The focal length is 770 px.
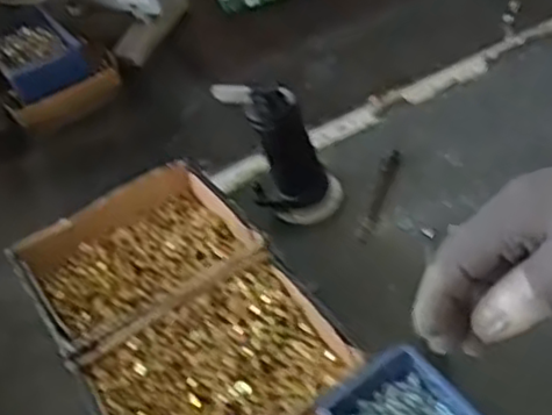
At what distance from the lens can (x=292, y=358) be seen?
693 millimetres

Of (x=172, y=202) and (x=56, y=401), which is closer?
(x=56, y=401)

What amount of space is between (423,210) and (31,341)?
42.1 cm

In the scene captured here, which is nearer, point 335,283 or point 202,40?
point 335,283

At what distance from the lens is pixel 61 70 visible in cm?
106.2

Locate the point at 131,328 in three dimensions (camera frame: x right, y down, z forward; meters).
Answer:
(-0.128, 0.110, 0.713)

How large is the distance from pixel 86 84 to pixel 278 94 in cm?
41.9

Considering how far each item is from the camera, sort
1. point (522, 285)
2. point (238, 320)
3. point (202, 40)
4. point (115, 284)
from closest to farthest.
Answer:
point (522, 285) < point (238, 320) < point (115, 284) < point (202, 40)

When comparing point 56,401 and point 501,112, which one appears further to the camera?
point 501,112

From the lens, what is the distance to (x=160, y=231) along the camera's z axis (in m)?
0.85

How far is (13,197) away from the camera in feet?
3.31

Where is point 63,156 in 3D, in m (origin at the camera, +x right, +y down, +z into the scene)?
(-0.269, -0.063, 1.042)

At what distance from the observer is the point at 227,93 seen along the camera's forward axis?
762 mm

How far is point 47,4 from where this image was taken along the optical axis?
3.728ft

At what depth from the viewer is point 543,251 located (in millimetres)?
354

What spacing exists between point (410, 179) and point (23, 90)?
51.7cm

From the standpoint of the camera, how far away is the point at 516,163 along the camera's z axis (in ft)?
2.76

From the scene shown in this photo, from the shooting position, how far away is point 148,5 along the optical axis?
1.15 m

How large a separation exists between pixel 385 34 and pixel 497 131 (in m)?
0.25

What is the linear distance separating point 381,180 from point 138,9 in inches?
20.03

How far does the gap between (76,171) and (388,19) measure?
0.46 metres

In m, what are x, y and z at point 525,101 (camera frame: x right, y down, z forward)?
(0.296, -0.126, 0.899)

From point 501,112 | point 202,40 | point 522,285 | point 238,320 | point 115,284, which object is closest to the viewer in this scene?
point 522,285
